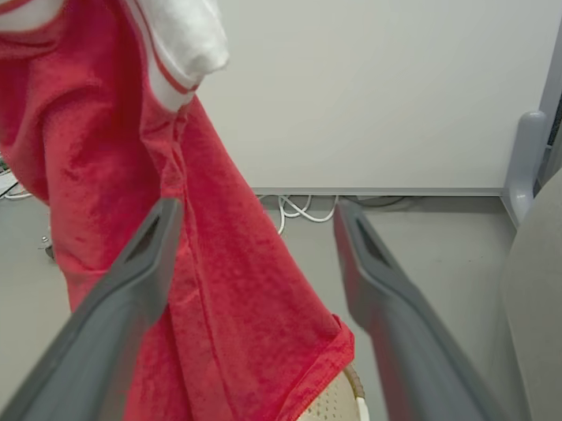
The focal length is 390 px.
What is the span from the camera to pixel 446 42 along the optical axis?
0.624m

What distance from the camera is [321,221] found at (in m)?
0.893

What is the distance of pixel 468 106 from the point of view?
68.7 centimetres

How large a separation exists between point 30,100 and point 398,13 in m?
0.611

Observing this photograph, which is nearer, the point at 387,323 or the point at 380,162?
the point at 387,323

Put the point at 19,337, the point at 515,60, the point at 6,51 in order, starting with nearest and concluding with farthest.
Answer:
the point at 6,51, the point at 515,60, the point at 19,337

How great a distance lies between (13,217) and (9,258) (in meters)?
0.201

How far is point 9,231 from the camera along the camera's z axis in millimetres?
1004

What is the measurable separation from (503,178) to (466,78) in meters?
0.230

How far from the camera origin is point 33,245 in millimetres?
941

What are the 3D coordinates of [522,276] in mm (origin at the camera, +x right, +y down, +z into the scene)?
(284, 77, 467)

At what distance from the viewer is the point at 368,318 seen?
82 millimetres

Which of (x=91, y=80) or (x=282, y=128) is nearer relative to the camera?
(x=91, y=80)

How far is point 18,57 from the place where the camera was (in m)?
0.128

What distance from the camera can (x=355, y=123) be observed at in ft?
2.438

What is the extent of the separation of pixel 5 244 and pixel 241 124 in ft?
2.349

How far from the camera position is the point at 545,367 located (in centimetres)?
38.7

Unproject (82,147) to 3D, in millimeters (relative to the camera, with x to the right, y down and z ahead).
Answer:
(-78, -25, 145)

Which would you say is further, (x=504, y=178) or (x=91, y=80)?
(x=504, y=178)

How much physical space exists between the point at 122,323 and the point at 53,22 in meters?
0.113

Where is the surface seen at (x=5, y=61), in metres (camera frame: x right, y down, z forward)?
(-0.100, -0.054, 0.129)

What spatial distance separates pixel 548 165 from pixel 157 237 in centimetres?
83.9

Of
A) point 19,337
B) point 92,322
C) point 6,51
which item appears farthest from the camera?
point 19,337
